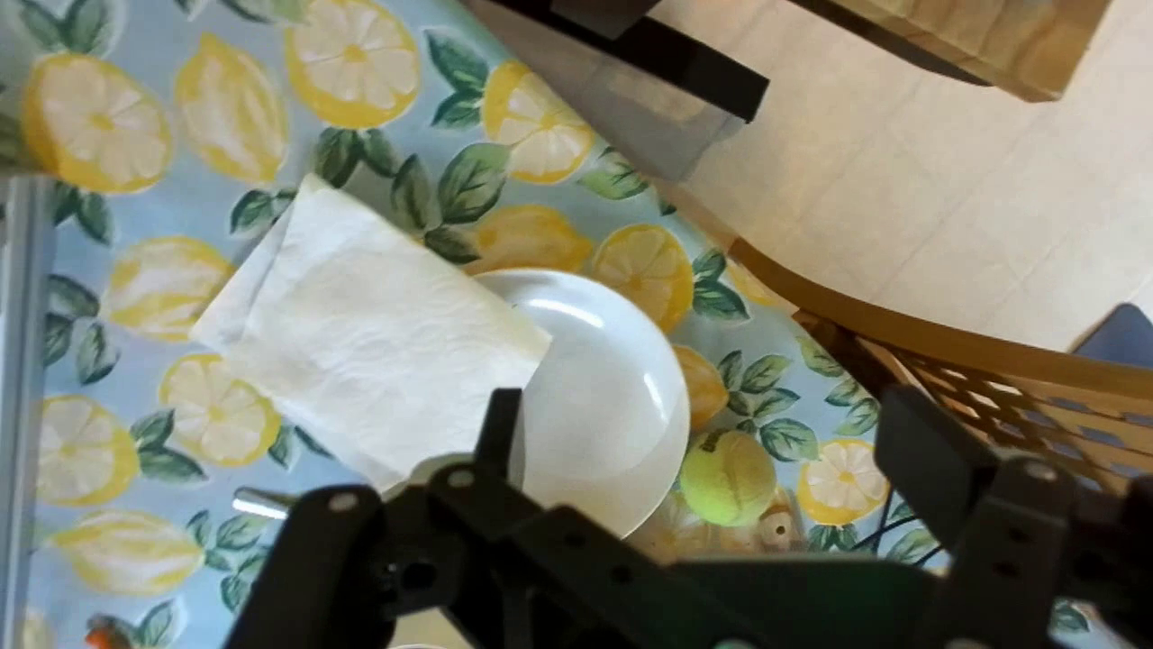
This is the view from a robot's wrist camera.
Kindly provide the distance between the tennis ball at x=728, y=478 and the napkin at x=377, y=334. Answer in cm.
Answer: About 24.7 centimeters, straight-line.
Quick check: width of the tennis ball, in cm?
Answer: Probably around 6.7 centimeters.
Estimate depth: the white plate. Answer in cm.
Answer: 45.9 centimeters.
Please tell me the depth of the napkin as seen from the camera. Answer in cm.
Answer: The camera is 40.5 centimeters from the napkin.
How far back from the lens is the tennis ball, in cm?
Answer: The camera is 44.6 centimeters from the tennis ball.
